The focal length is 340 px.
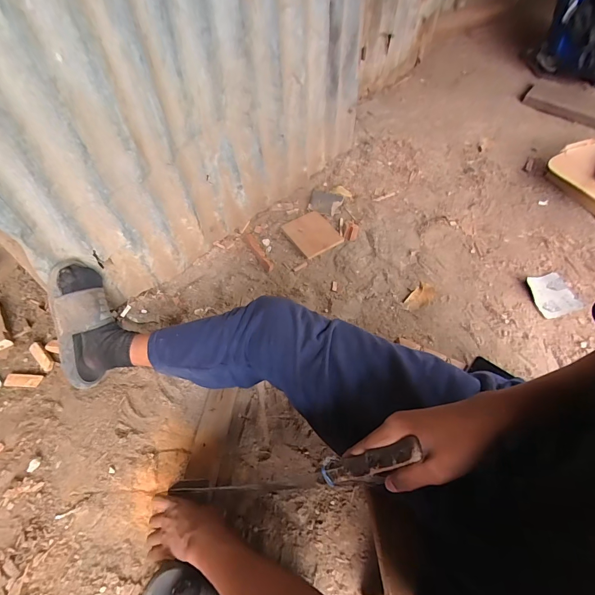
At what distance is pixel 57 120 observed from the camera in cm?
51.4

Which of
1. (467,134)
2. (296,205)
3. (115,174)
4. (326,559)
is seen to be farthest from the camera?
(467,134)

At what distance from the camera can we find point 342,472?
0.350 meters

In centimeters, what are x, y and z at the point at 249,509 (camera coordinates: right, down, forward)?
(-8.6, 37.3, 58.4)

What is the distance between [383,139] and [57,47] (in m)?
1.007

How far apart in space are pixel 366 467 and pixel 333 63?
96.9 centimetres

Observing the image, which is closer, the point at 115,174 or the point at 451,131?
the point at 115,174

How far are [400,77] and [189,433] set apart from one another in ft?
5.195

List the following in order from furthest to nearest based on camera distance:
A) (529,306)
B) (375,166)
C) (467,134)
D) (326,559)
(467,134), (375,166), (529,306), (326,559)

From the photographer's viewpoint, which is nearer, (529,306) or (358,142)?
(529,306)

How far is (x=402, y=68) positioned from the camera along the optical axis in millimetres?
1435

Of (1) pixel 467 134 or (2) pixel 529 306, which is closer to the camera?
(2) pixel 529 306

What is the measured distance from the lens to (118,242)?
27.52 inches

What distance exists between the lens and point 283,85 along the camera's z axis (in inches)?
32.08

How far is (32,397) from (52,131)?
1.760 feet

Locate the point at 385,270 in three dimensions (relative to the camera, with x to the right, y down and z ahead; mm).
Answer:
(235, -71, 917)

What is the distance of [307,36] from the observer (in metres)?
0.743

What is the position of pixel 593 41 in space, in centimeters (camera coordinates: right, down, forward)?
(105.0, -91.1, 126.1)

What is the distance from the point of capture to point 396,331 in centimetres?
80.7

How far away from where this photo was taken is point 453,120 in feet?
4.186

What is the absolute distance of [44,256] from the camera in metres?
0.608

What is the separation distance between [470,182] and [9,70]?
1.159 m

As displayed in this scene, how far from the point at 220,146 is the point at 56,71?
0.361m
